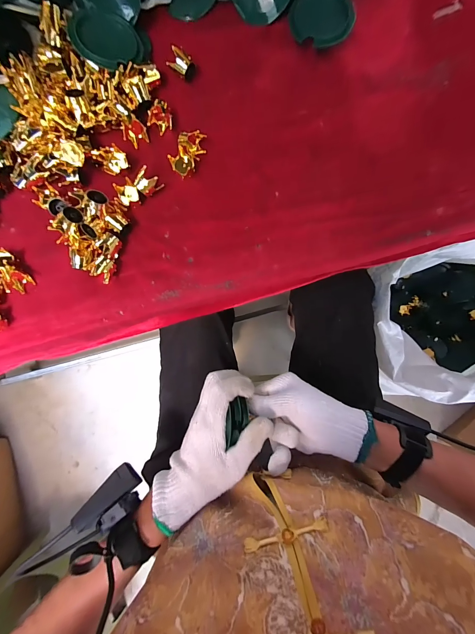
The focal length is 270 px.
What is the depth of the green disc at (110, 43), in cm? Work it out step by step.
Opposite edges: (69, 38), (140, 38)
Physical size ≈ 8.0 cm
Size in pixels = 140 - 69 = 71 px
Depth = focal length × physical size / size in pixels = 270 × 8.0 / 71 = 30.4 cm
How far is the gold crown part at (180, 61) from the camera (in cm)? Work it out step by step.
Opposite edges: (172, 44), (191, 80)
Physical size ≈ 4.8 cm
Size in pixels = √((191 - 172)² + (80 - 44)²) = 41 px
Depth = focal length × physical size / size in pixels = 270 × 4.8 / 41 = 31.6 cm
